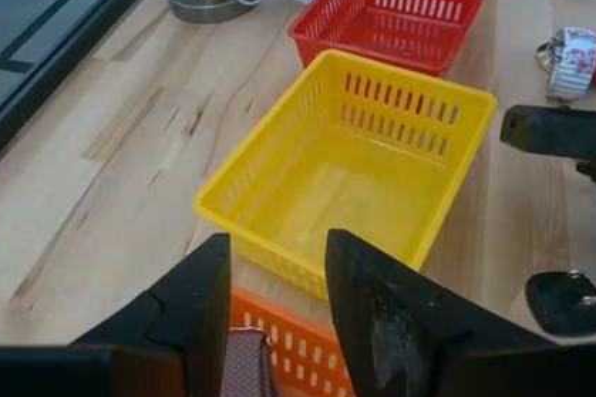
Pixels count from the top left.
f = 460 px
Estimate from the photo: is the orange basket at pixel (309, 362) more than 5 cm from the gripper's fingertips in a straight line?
Yes
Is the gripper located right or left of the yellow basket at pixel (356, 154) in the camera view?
Left
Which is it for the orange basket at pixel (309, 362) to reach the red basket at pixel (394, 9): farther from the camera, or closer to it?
Farther
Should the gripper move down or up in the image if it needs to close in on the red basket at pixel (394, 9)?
Up
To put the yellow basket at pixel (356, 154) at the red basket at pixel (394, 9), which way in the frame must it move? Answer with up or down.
Up
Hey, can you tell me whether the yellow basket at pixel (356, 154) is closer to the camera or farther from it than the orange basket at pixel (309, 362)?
Farther
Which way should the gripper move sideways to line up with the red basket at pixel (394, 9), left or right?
Right
